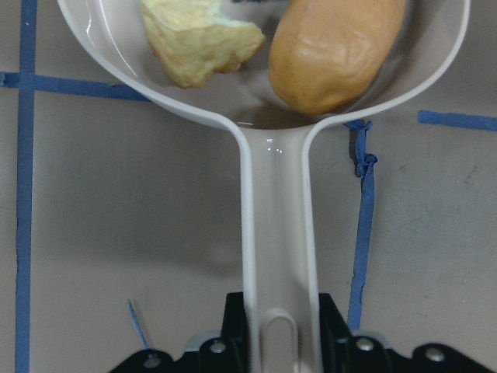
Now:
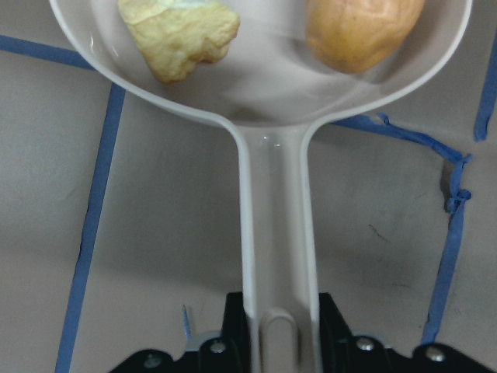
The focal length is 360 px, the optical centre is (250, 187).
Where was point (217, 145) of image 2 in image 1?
[136, 144]
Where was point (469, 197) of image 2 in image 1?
[375, 161]
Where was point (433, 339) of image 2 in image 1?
[361, 292]
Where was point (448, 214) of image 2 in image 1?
[359, 179]
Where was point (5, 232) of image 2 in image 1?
out of view
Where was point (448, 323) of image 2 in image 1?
[372, 275]
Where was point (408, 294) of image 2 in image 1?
[334, 255]
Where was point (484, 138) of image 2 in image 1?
hidden
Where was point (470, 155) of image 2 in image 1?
[370, 122]
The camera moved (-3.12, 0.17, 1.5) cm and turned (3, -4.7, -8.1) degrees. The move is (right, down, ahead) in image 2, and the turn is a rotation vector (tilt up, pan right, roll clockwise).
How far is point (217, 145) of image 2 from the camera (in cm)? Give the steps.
Same point in image 1: (136, 144)
Lens distortion: small
Corrected for the turn = (136, 144) rotated by (-3, 4.7, 8.1) degrees = (174, 151)
Shift in x = 174 - 217 = -43 px
Pixels from centre = 174 - 250 = -76 px
Depth = (focal length * move right - pixels from centre * move ahead) / shift = (360 * (-3.12) - (-76) * 1.5) / (-43) = (-1123.2 - (-114)) / (-43) = -1009.2 / (-43) = 23.5 cm
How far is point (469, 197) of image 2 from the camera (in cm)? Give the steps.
Same point in image 1: (375, 161)
Lens distortion: small
Corrected for the turn = (375, 161) rotated by (-3, 4.7, 8.1) degrees = (410, 200)
Shift in x = 410 - 469 = -59 px
Pixels from centre = 410 - 250 = 160 px
Depth = (focal length * move right - pixels from centre * move ahead) / shift = (360 * (-3.12) - 160 * 1.5) / (-59) = (-1123.2 - 240) / (-59) = -1363.2 / (-59) = 23.1 cm
